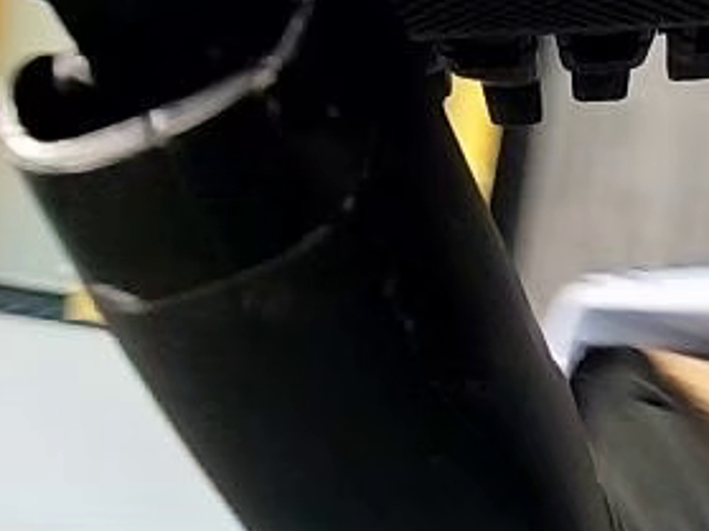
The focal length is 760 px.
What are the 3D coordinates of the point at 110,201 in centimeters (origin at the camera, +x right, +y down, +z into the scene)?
(-1.8, -0.5, 6.3)

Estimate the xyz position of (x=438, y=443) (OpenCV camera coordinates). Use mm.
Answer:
(8, 16, 71)

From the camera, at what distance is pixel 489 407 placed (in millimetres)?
72

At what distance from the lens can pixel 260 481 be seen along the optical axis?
0.243 feet

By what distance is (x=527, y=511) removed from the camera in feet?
0.253

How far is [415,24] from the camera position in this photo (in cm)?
7.9

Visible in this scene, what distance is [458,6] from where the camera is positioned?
0.250 ft

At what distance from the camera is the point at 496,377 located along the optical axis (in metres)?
0.072

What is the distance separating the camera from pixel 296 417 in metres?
0.069

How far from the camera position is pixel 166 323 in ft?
0.221

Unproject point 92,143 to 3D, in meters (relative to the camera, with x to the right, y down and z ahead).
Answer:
(-0.019, -0.009, 0.063)

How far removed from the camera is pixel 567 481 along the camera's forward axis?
80 millimetres
